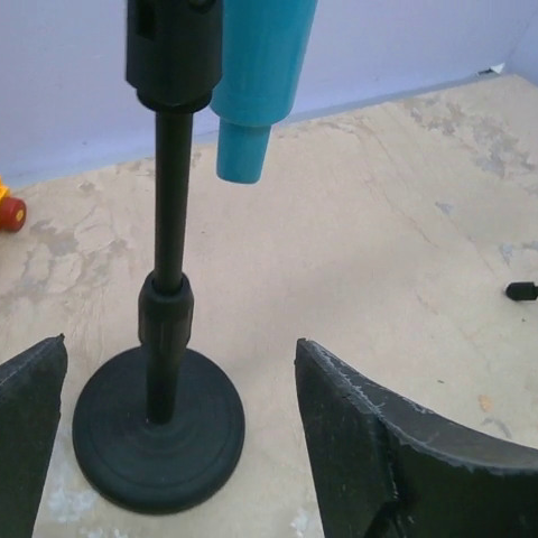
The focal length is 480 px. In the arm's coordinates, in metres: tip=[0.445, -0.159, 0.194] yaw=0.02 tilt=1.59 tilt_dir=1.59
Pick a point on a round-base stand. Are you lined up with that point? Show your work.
Round-base stand: pixel (157, 465)
Spot straight below the gripper: (168, 518)
Gap right in the picture ≈ -0.008 m
Gap up in the picture ≈ 0.026 m
Picture right, in the arm's axes = (cos(yaw), sin(yaw)) = (cos(0.02), sin(0.02)) = (1.000, 0.020)
Picture up, in the arm's axes = (-sin(yaw), cos(yaw)) = (-0.020, 1.000)
Move = gap right × picture right + gap up × picture up = -0.008 × (1.000, 0.020) + 0.026 × (-0.020, 1.000) = (-0.009, 0.026) m
Goal = tip + move = (0.445, -0.159) + (-0.009, 0.026) = (0.436, -0.133) m
Distance to move = √((-0.009)² + 0.026²) = 0.028 m
Lined up (within 0.02 m)? 0.028 ≥ 0.02, so no
